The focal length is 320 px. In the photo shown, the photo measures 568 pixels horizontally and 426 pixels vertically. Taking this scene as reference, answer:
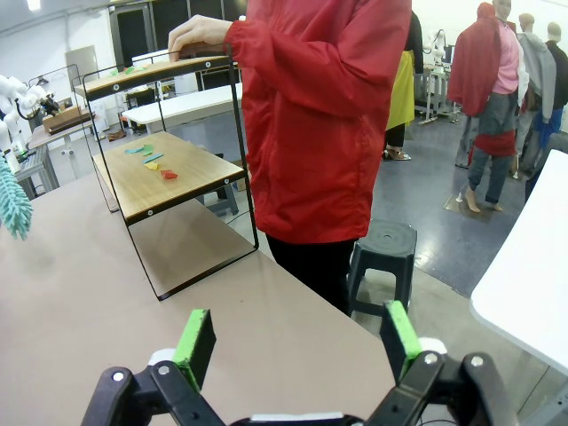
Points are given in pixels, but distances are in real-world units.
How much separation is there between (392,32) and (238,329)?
0.527 m

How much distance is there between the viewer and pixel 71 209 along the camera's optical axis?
800mm

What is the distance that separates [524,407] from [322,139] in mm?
1301

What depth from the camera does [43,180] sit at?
1.885 m

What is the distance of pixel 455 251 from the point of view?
178.9 centimetres

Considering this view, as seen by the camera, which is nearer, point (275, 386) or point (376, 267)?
point (275, 386)

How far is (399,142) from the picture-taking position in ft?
9.753

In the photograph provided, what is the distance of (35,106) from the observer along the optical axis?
1664mm

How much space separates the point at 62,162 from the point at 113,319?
14.871 feet

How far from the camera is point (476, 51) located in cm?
161.0

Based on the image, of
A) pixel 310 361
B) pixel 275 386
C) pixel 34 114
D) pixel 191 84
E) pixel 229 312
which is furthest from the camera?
pixel 191 84

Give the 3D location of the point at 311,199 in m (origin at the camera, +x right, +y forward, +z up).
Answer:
(0.056, 0.655, 0.045)

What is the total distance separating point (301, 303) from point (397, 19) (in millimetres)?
490

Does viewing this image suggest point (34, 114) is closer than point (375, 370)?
No

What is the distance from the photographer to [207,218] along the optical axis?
70.8 centimetres

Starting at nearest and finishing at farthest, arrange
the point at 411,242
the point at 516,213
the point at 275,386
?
the point at 275,386, the point at 411,242, the point at 516,213

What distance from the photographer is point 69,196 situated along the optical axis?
0.883 meters

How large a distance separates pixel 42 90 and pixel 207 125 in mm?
2747

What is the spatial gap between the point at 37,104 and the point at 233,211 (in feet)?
5.630

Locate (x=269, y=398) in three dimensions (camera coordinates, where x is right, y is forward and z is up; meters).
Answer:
(-0.018, 0.343, -0.213)

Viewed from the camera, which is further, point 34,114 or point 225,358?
point 34,114

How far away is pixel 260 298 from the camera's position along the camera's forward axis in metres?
0.489

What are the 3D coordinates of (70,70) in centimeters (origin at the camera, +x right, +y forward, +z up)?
(-370.4, 419.8, 261.0)
